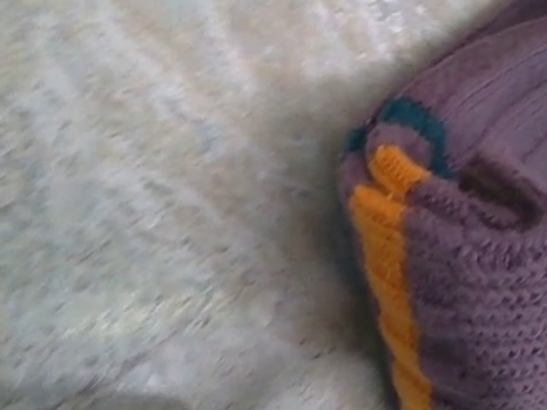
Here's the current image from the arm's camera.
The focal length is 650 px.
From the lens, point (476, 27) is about 0.140 meters away.
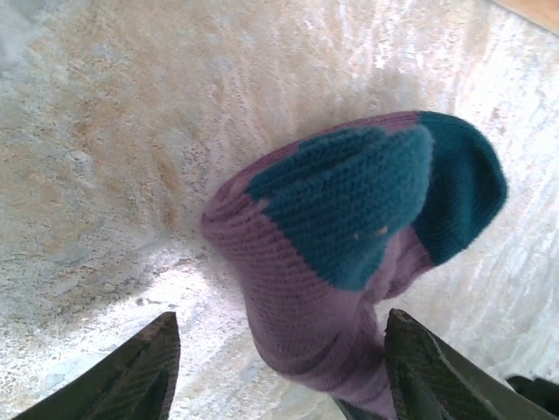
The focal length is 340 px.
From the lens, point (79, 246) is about 0.097 meters away.
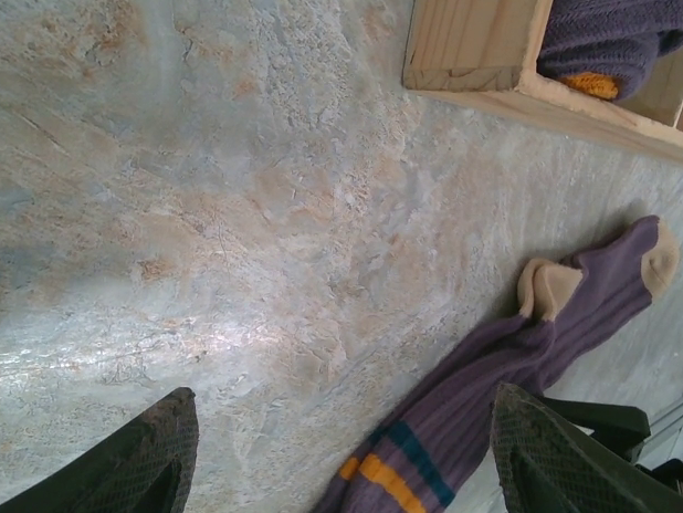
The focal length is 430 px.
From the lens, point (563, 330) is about 0.278 meters away.
